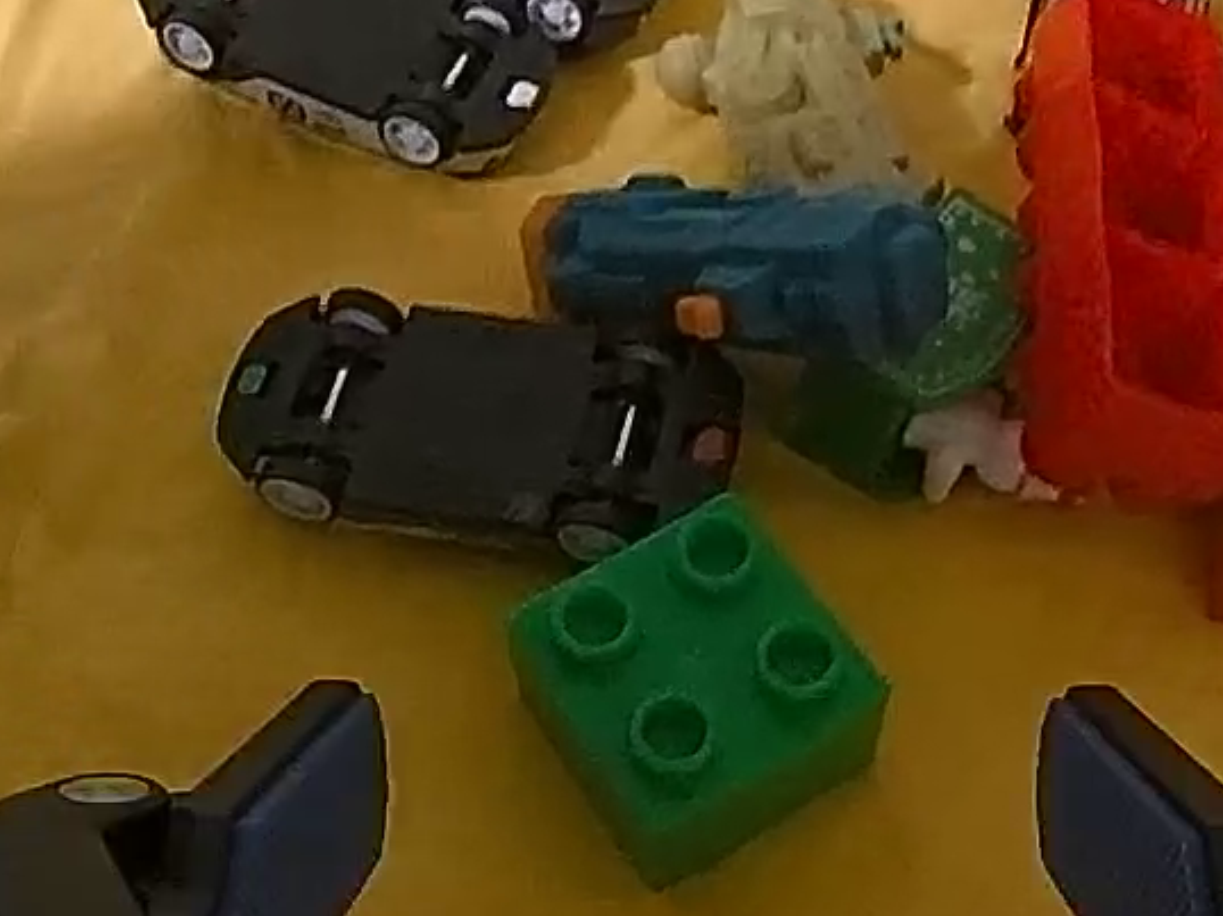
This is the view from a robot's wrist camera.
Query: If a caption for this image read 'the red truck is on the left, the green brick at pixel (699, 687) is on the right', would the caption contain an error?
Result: Yes
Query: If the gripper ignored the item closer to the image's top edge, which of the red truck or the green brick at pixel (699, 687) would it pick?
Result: The green brick
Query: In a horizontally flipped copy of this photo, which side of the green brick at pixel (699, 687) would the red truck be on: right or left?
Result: Left
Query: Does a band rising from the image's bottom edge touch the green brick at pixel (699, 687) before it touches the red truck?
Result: Yes
